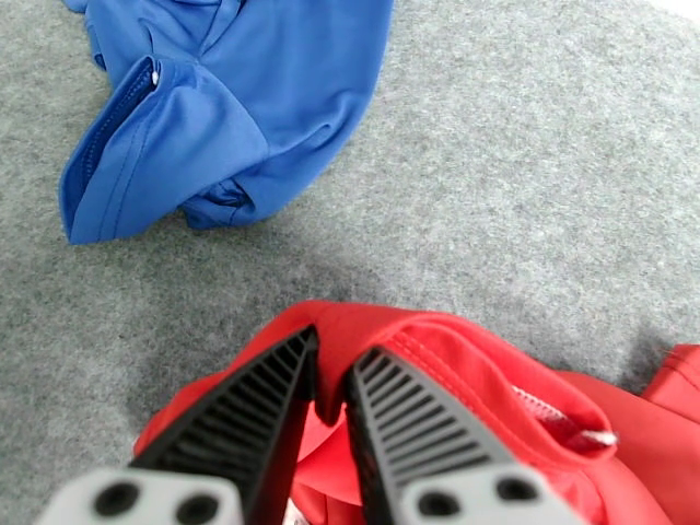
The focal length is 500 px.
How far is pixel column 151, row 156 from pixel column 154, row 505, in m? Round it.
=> 0.20 meters.
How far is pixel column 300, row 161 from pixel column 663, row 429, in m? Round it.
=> 0.22 meters.
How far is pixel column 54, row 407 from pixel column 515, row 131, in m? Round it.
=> 0.28 meters.
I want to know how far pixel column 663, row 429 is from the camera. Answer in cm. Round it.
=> 23 centimeters.
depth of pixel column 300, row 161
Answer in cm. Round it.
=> 26 centimeters.
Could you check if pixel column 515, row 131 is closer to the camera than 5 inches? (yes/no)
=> No.
